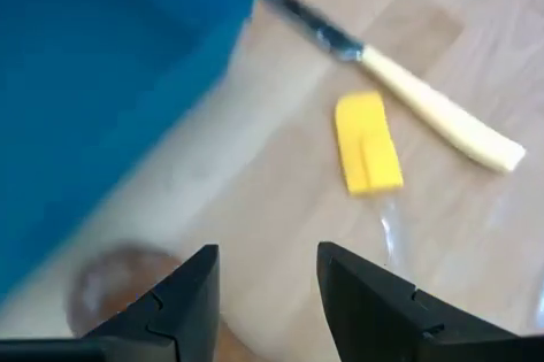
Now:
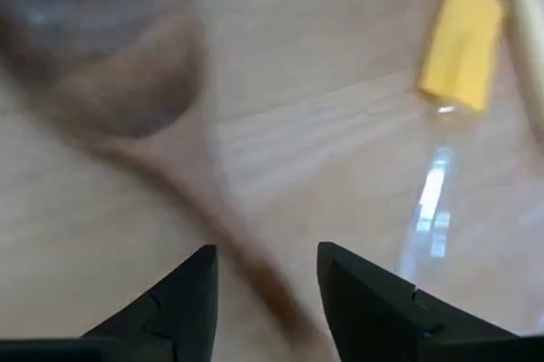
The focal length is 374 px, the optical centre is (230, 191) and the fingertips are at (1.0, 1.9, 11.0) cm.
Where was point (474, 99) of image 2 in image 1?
[392, 178]
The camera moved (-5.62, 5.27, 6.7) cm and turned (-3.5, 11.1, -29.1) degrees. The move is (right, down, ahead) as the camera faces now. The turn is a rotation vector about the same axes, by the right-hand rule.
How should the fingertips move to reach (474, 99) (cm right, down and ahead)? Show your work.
In image 1: (392, 178)
Lens distortion: small
Without the rotation = (392, 178) rotated by (3.5, -11.1, 29.1) degrees = (307, 216)
Disparity in x = 307 - 474 = -167 px
Pixels from centre = 307 - 230 = 77 px
Depth = (focal length * move right - pixels from centre * move ahead) / disparity = (374 * (-5.62) - 77 * 6.7) / (-167) = (-2101.88 - 515.9) / (-167) = -2617.78 / (-167) = 15.7 cm
Right of the camera ≈ 10.4 cm
Down from the camera ≈ -3.9 cm
From the fingertips = (right, down, depth) - fingertips = (10.4, -3.9, 15.7) - (1.0, 1.9, 11.0) = (9.4, -5.8, 4.7) cm
Is that point where the fingertips would close? no
